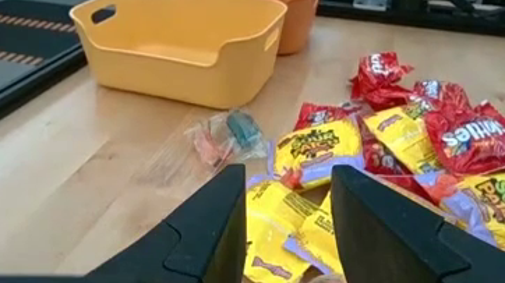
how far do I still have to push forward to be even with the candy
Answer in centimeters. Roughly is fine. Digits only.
20
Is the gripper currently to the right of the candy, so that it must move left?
No
